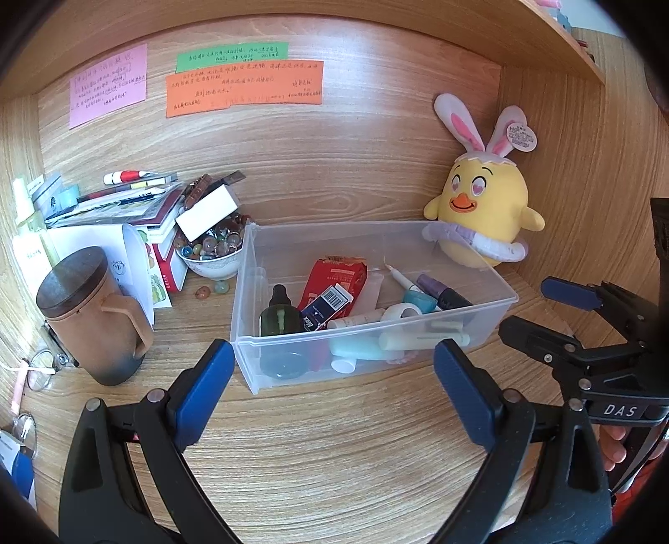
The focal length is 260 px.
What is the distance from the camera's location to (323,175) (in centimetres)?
35.6

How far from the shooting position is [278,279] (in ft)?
1.057

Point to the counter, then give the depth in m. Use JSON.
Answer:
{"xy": [335, 460], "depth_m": 0.158}

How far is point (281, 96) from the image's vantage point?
0.898 ft

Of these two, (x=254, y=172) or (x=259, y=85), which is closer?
(x=259, y=85)

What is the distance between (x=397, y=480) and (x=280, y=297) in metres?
0.197

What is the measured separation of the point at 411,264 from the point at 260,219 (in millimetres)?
230

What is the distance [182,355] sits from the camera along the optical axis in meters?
0.222

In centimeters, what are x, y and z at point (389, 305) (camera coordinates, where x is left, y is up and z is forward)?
(-6.4, -4.0, 29.7)

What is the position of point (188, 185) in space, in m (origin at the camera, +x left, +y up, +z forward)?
(0.204, 0.120, 0.304)

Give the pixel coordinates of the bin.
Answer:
[494,299]

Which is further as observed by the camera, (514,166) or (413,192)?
(413,192)

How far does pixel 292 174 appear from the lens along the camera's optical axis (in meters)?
0.344

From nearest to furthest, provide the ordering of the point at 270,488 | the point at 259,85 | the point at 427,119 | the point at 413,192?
the point at 270,488, the point at 259,85, the point at 427,119, the point at 413,192

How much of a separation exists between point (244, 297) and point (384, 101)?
1.056ft

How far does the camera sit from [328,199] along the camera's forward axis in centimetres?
38.0

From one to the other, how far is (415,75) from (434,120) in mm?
81

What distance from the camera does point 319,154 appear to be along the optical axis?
0.336 m

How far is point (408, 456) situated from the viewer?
0.160m
